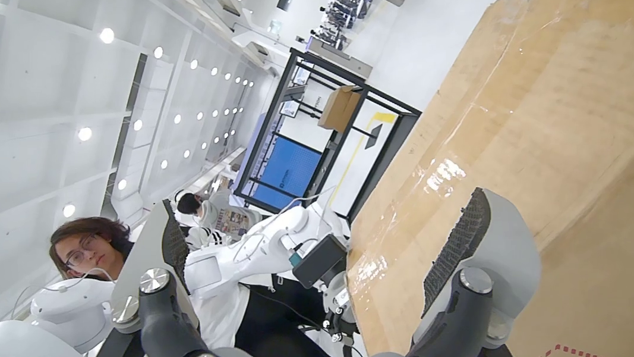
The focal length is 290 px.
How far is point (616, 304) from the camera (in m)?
0.140
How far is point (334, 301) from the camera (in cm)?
40.2
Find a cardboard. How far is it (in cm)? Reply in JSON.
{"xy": [573, 104], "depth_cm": 14.4}
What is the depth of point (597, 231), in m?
0.126
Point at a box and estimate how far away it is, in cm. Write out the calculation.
Location: (340, 106)
Edge pixels: (329, 129), (350, 85)
Size in pixels = √((350 − 329)² + (129 − 85)²) = 49 px
True size ≈ 23.5 cm
Depth = focal length × true size ÷ size in pixels = 290 × 23.5 ÷ 49 = 139.1 cm
